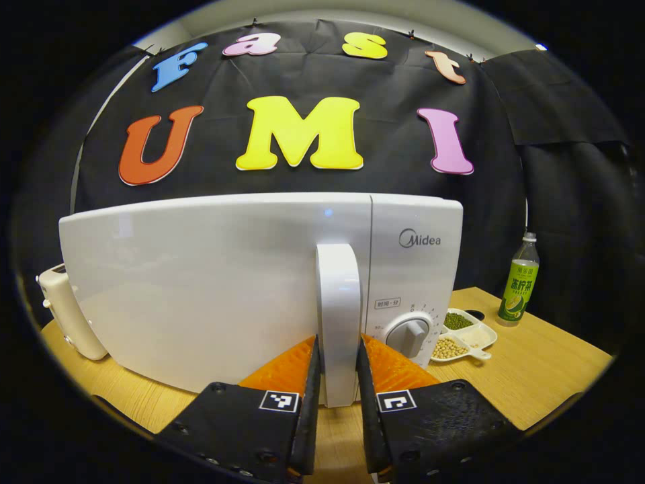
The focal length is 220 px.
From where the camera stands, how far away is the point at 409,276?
125mm

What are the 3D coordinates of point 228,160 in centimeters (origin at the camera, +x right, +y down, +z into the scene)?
(-25.1, -24.0, 48.6)

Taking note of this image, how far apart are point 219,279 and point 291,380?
0.249 feet

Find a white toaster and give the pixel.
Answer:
[66,312]

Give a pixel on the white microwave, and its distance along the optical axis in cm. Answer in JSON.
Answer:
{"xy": [217, 282], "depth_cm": 11.8}

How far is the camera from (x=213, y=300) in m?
0.120

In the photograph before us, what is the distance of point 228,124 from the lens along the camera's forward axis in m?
0.474

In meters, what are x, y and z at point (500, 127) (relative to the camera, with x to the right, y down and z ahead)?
(0.715, -0.553, 0.528)

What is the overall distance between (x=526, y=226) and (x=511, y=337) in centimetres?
67.9

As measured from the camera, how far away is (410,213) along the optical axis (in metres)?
0.117

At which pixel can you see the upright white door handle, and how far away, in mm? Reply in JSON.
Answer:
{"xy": [338, 296], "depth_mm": 99}

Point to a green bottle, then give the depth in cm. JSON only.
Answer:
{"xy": [518, 282], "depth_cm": 25.2}

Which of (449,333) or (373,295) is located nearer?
(373,295)

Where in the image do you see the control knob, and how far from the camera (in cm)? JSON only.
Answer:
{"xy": [408, 333], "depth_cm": 12.6}

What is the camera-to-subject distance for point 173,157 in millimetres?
454

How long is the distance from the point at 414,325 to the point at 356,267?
0.231 feet

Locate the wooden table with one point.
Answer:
[539, 363]

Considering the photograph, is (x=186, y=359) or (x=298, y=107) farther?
(x=298, y=107)

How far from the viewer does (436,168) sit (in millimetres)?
522

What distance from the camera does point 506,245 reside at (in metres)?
0.596

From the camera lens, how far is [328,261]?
0.106 meters

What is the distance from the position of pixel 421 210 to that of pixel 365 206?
0.036 metres
